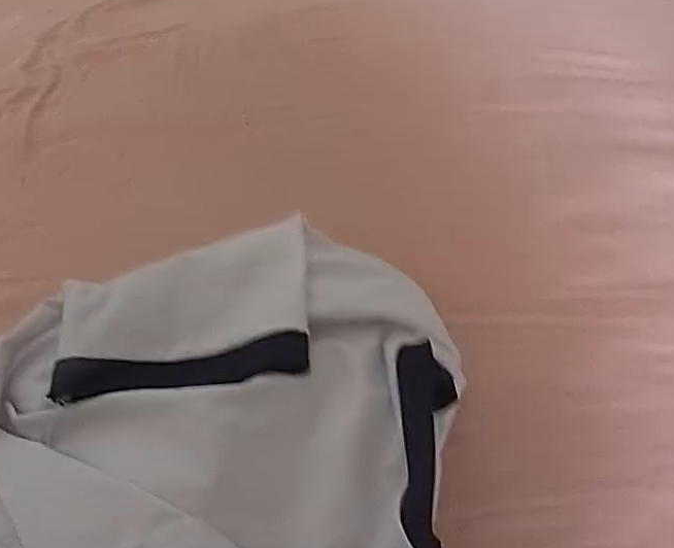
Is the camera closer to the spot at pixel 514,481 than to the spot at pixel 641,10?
Yes.
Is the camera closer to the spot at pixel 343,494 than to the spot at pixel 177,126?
Yes.
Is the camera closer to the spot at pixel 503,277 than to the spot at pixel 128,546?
No.
